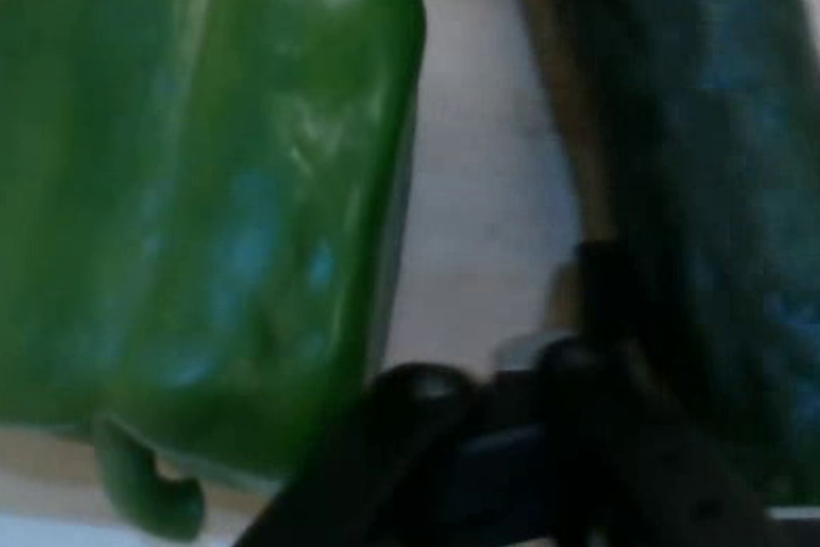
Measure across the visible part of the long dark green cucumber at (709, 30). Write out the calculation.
Physical size ~ 3.2 cm
Opposite edges: (583, 66), (804, 5)
Apparent size = sqrt((804 - 583)**2 + (66 - 5)**2) = 229 px
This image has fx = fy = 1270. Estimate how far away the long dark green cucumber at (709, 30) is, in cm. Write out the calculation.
Distance from the camera = focal length * physical size / apparent size = 1270 * 3.2 / 229 = 17.7 cm
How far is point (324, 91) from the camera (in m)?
0.16
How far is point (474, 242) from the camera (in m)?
0.22
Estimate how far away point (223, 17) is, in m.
0.17
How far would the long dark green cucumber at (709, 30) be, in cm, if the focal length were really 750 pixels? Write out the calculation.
Distance from the camera = focal length * physical size / apparent size = 750 * 3.2 / 229 = 10.5 cm
